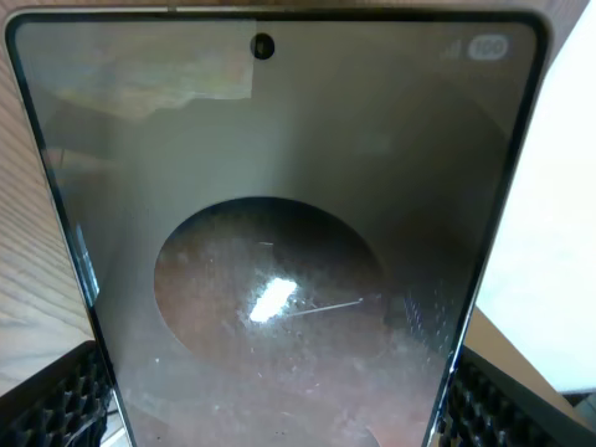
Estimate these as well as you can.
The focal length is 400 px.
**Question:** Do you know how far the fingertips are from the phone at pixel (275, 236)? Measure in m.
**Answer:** About 0.036 meters.

